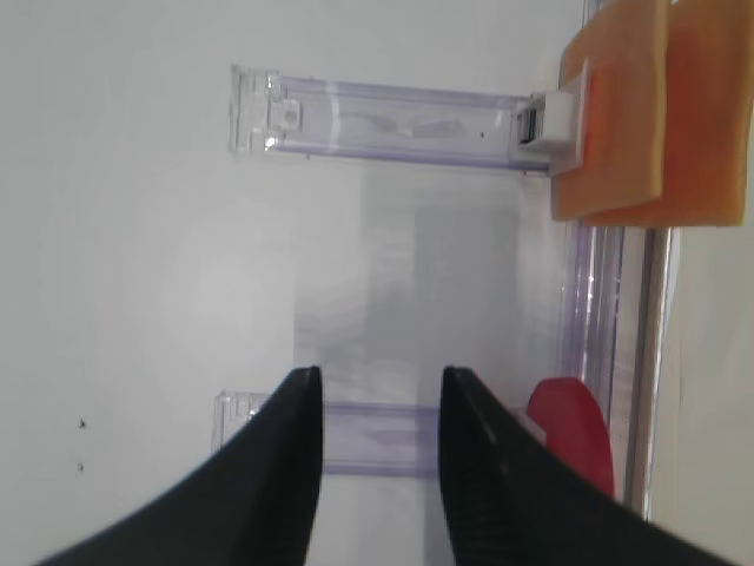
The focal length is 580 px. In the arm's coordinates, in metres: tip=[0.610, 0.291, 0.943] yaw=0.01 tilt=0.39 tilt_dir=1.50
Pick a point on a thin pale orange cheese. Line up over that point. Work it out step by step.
Thin pale orange cheese: pixel (624, 41)
Going straight down, the gripper lands at: (366, 318)
Error right in the picture ~ 0.093 m
Error up in the picture ~ 0.106 m
Picture right, in the arm's axes = (cos(yaw), sin(yaw)) = (cos(0.01), sin(0.01)) = (1.000, 0.010)
Picture up, in the arm's axes = (-sin(yaw), cos(yaw)) = (-0.010, 1.000)
Move = error right * picture right + error up * picture up = 0.093 * (1.000, 0.010) + 0.106 * (-0.010, 1.000) = (0.092, 0.107) m
New position = tip + move = (0.610, 0.291) + (0.092, 0.107) = (0.702, 0.398) m
Length of the move = sqrt(0.092**2 + 0.107**2) = 0.141 m
Already lined up (within 0.02 m)? 0.141 >= 0.02, so no
